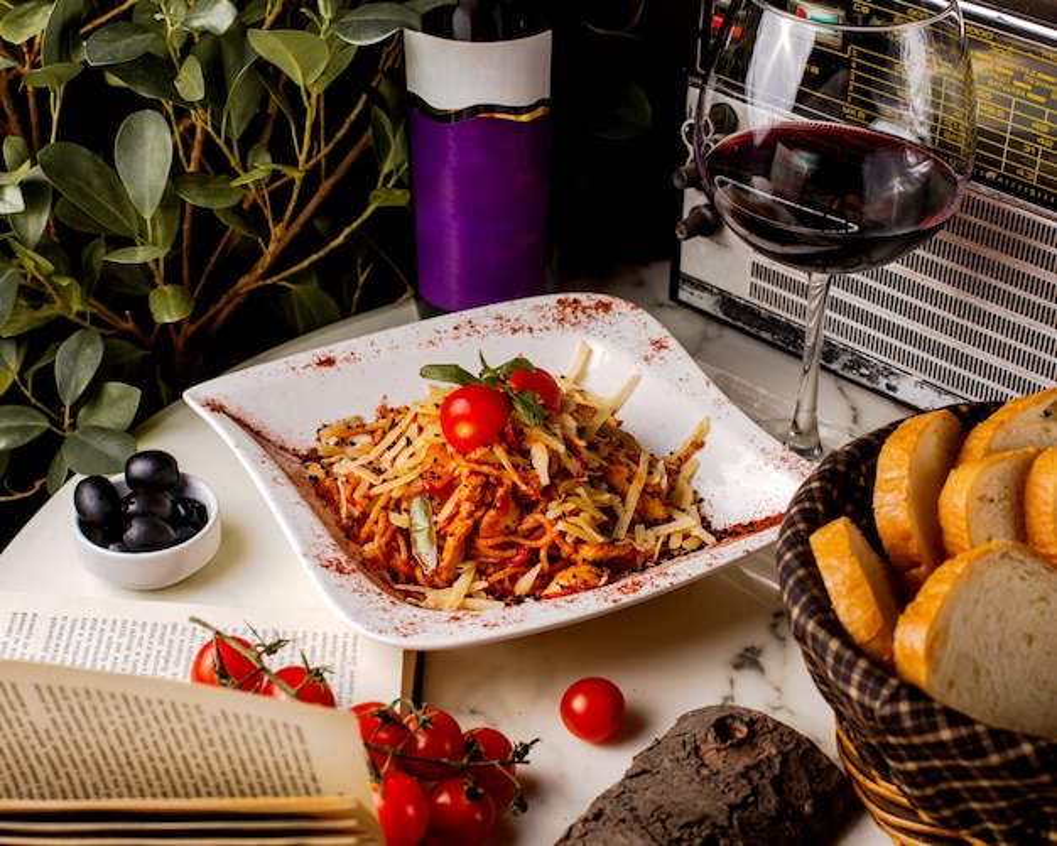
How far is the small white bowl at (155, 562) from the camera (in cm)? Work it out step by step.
Opposite edges: (79, 560), (220, 514)
Actual size ≈ 5.9 cm
Apparent size = √((220 - 79)² + (560 - 514)²) = 148 px
Focal length ≈ 2230 px
Distance = focal length · actual size / apparent size = 2230 · 5.9 / 148 = 88.9 cm
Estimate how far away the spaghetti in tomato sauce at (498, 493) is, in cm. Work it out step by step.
Opposite edges: (307, 478), (707, 421)
Actual size ≈ 16.0 cm
Apparent size = √((707 - 307)² + (478 - 421)²) = 404 px
Distance = focal length · actual size / apparent size = 2230 · 16.0 / 404 = 88.3 cm
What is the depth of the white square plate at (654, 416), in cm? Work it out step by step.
Opposite edges: (312, 585), (797, 455)
Actual size ≈ 21.4 cm
Apparent size = √((797 - 312)² + (585 - 455)²) = 502 px
Distance = focal length · actual size / apparent size = 2230 · 21.4 / 502 = 95.1 cm
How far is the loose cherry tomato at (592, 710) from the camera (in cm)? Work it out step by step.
Opposite edges: (592, 676), (592, 744)
Actual size ≈ 2.5 cm
Apparent size = 744 - 676 = 68 px
Distance = focal length · actual size / apparent size = 2230 · 2.5 / 68 = 82.0 cm
